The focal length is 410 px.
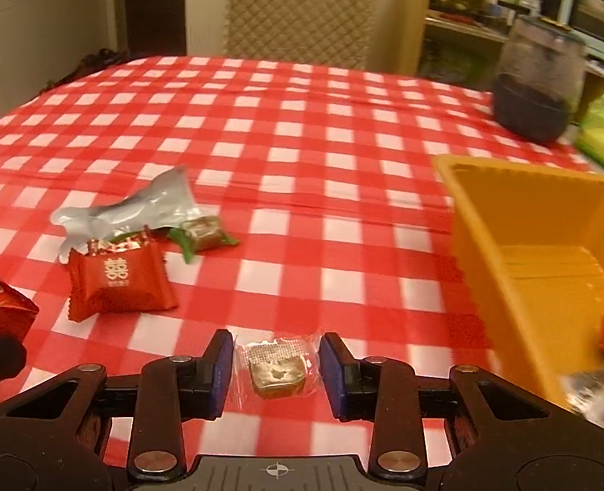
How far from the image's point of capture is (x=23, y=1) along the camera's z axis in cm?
164.1

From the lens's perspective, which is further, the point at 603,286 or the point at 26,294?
the point at 603,286

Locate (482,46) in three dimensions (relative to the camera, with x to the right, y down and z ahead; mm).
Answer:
(624, -668, 1202)

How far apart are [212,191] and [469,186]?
0.666ft

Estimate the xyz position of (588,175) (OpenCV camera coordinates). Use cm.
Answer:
(25.9, -6.2, 30.5)

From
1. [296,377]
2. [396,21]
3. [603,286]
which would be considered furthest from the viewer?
[396,21]

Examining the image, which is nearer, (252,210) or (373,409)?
(373,409)

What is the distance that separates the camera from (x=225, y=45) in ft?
3.576

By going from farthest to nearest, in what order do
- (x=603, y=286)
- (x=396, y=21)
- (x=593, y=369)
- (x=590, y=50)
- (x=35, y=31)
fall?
1. (x=35, y=31)
2. (x=396, y=21)
3. (x=590, y=50)
4. (x=603, y=286)
5. (x=593, y=369)

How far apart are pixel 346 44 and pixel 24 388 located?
1147 millimetres

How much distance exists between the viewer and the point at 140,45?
2830 mm

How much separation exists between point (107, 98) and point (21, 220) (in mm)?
250

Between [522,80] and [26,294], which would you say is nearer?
[26,294]

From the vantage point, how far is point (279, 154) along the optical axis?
39.0 centimetres

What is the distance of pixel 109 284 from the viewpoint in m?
0.222

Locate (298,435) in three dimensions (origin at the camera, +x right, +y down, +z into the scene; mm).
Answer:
(-1, 95, 193)

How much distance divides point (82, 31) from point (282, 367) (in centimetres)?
306.2

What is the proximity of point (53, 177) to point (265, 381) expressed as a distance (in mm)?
322

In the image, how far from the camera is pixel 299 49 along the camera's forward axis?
110.0cm

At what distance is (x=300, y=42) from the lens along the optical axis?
42.83 inches

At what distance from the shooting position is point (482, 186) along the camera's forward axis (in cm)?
28.9

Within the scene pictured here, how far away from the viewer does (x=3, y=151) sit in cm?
36.7

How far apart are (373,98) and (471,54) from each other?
0.963m
